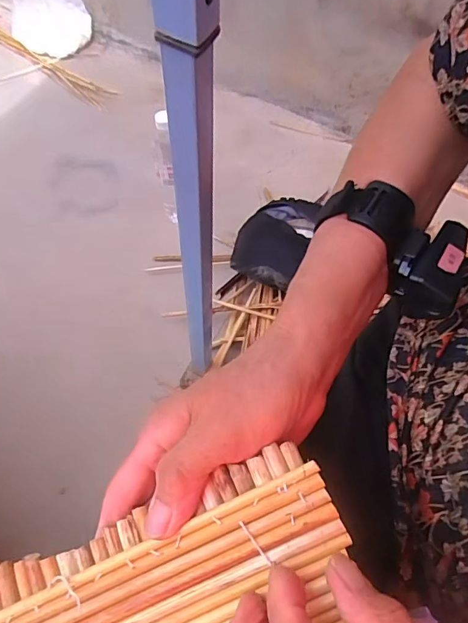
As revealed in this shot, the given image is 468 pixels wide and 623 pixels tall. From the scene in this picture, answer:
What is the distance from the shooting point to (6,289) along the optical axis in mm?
952

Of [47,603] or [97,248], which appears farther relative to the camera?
[97,248]

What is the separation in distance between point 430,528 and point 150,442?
0.574ft

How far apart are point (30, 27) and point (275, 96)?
0.626m

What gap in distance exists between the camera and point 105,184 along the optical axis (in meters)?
1.029

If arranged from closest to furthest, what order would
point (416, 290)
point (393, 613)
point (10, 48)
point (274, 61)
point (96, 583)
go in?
point (393, 613)
point (96, 583)
point (416, 290)
point (274, 61)
point (10, 48)

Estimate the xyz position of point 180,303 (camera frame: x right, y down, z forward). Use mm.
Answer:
(-97, -11, 860)

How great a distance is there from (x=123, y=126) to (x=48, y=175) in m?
0.214

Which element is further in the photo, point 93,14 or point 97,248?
point 93,14

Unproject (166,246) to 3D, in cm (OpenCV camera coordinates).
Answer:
(-13.3, -12.4, 93.7)

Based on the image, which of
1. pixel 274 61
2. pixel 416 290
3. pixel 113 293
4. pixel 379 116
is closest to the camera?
pixel 416 290

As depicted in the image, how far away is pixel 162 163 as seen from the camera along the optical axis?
2.805 ft

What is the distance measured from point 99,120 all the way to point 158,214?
1.101 feet

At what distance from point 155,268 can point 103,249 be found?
12.9 cm

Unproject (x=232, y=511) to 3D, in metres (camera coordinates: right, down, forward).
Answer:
(0.000, 0.095, 0.210)

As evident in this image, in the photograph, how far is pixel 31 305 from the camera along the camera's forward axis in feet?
3.090

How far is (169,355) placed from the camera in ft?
2.615

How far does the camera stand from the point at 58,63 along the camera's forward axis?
1246 millimetres

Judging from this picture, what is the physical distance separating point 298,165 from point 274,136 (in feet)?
0.387

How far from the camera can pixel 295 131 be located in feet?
3.728

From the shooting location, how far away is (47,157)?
105.7cm

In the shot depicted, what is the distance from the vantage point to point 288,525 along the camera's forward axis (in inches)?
7.98

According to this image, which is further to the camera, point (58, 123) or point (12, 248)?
point (58, 123)
